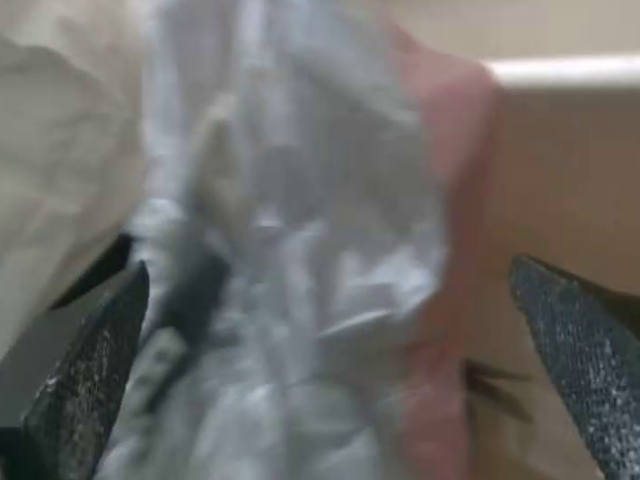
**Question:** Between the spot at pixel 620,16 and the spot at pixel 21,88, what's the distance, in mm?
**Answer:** 420 mm

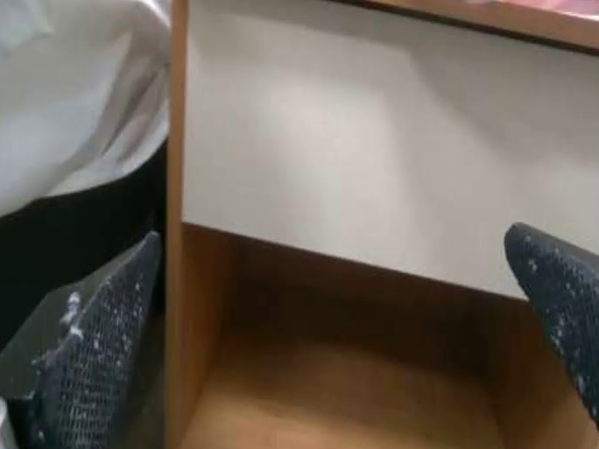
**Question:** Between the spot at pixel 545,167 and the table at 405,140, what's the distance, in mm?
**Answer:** 104 mm

